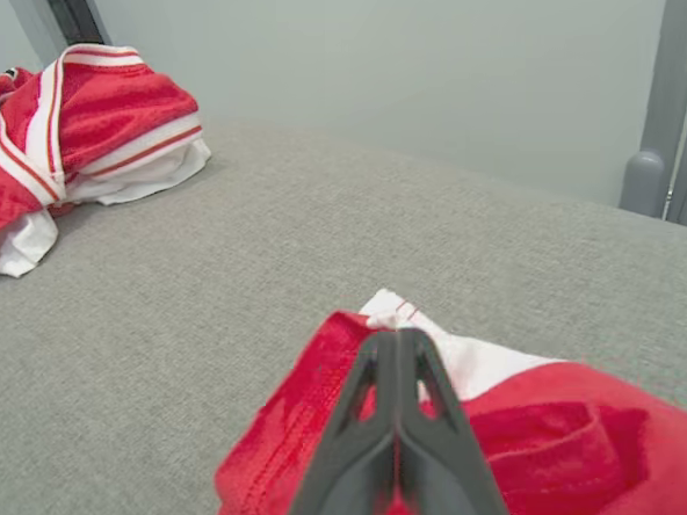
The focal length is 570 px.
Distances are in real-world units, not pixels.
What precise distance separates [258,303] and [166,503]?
11.6cm

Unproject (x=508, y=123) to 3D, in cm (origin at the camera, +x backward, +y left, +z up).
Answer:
(-70.6, -20.5, 16.4)

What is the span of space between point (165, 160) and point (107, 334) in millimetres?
159

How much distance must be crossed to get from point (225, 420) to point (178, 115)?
0.25 metres

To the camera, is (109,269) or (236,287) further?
(109,269)

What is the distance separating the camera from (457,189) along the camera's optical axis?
39.0 centimetres

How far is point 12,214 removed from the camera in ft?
1.25

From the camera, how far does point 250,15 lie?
89.3 cm

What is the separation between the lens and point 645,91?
1.903 ft

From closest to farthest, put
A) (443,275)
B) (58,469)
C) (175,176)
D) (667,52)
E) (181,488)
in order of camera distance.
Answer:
(181,488)
(58,469)
(443,275)
(175,176)
(667,52)

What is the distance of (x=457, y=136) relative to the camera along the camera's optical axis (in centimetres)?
76.6

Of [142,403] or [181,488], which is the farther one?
[142,403]

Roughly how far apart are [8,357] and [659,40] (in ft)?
1.97

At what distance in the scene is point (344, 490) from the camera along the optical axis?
2.80 inches

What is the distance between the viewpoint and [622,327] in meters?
0.26

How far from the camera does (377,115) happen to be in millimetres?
838

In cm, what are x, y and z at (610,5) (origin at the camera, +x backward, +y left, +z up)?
(-55.9, -26.1, 24.6)

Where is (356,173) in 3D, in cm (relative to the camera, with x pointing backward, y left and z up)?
(-41.9, -1.1, 6.0)

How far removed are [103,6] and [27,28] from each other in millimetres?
275

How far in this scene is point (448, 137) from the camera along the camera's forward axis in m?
0.78

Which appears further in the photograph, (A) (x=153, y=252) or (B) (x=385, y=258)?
(A) (x=153, y=252)

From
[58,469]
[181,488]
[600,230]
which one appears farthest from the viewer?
[600,230]

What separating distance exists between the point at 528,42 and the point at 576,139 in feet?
0.40
